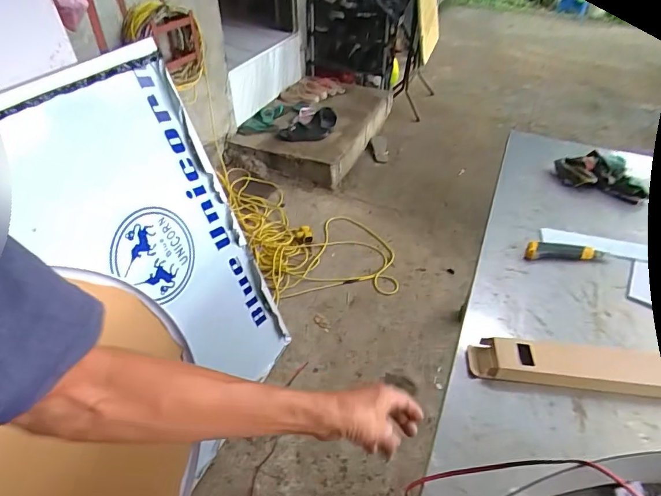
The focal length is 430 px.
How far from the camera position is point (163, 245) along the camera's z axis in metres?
1.12

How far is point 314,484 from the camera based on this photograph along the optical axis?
125.3 cm

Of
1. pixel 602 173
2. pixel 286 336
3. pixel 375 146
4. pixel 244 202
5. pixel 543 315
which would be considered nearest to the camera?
pixel 543 315

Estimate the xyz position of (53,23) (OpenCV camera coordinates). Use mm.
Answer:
(-546, -443, 856)

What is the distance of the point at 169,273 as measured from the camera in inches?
44.52

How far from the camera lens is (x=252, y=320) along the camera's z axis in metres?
1.46

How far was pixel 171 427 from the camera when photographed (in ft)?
1.29

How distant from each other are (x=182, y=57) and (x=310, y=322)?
1188 mm

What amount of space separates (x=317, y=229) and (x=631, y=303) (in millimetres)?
1692

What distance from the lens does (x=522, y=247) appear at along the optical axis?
89.2cm

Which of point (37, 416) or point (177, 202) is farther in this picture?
point (177, 202)

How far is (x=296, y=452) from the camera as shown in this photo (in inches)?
52.06

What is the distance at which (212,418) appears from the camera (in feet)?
1.35

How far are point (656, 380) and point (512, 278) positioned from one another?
0.881 feet

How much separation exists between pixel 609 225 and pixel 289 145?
5.747ft

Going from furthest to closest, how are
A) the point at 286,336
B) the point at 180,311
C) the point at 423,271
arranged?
1. the point at 423,271
2. the point at 286,336
3. the point at 180,311

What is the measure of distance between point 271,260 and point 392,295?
0.55m

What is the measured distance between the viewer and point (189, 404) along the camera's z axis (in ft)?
1.31

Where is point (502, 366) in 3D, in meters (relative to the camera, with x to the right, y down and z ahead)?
(0.262, 0.181, 0.661)

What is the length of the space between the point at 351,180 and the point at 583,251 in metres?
2.11

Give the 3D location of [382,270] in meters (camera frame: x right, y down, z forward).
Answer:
(0.233, 0.100, 1.952)

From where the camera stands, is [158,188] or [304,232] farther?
[304,232]
